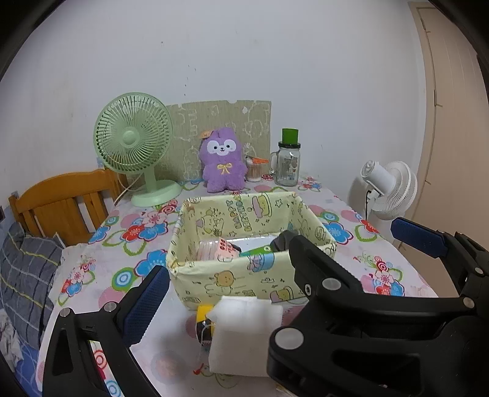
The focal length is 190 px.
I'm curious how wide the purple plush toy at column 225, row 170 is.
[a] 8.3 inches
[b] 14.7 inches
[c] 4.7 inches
c
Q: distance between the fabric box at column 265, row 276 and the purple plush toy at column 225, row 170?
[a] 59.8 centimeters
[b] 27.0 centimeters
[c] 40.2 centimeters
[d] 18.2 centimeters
c
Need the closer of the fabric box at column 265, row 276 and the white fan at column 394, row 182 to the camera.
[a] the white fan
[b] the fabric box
b
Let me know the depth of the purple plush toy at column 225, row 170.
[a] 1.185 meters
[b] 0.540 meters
b
